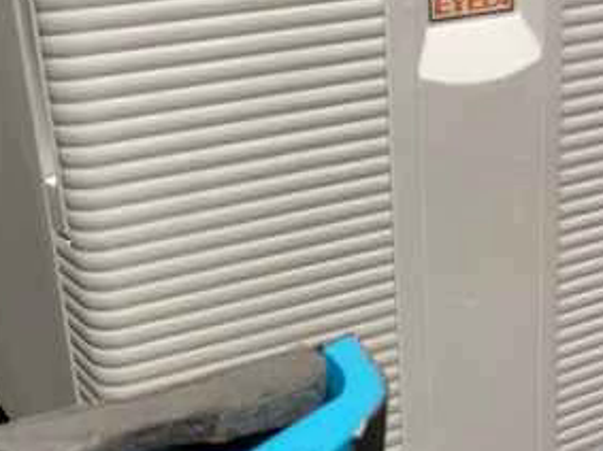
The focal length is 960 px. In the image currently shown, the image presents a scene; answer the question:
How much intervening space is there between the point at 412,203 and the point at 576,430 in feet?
0.46

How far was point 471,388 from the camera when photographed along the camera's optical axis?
39.3 centimetres

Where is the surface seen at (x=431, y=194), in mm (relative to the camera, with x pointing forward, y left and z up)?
(363, -48, 11)

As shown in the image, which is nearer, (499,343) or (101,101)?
(101,101)

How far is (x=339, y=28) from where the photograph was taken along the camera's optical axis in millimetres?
333

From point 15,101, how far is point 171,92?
5.8 cm

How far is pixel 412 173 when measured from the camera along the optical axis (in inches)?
14.07

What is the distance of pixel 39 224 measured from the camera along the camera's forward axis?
33.9 centimetres

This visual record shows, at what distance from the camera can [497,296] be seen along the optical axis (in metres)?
0.39

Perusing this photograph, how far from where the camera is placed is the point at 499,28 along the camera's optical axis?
36.3 centimetres

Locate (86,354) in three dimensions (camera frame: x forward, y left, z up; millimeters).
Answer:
(330, 75, -45)

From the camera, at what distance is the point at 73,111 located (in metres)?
0.30

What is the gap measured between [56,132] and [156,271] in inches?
2.25

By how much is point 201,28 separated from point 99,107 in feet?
0.14

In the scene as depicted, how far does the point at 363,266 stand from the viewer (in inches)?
14.04

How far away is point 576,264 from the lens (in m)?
0.41

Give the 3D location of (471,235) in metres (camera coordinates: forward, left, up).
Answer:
(0.376, -0.065, -0.004)

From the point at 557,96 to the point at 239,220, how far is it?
5.43 inches

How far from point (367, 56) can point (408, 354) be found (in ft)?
0.38
